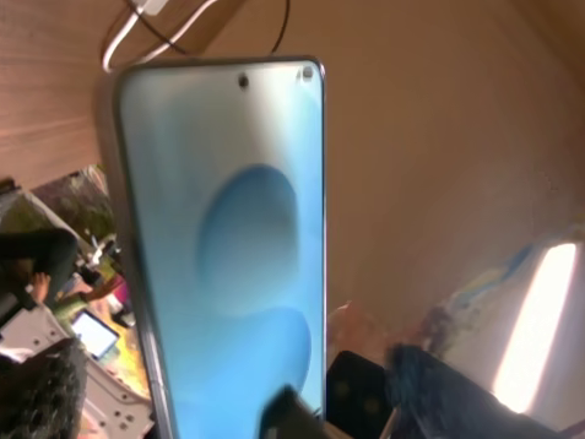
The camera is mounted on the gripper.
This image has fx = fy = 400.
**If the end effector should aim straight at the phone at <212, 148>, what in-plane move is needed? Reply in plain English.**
Shift 0.6 centimeters left and 4.7 centimeters up.

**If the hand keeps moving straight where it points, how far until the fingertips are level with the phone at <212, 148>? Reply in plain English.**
1.8 centimeters more.

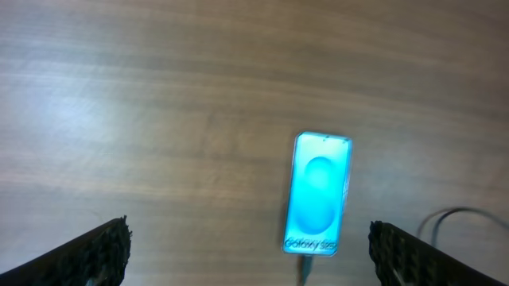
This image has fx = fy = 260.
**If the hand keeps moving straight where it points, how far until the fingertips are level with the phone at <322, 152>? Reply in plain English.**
20.5 centimeters more.

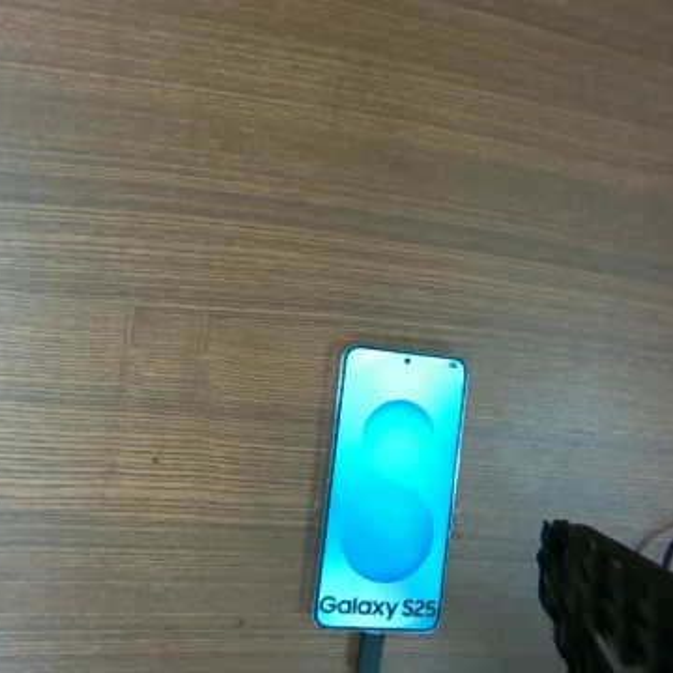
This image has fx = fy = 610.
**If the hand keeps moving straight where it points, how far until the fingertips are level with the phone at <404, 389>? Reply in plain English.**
20.2 centimeters more.

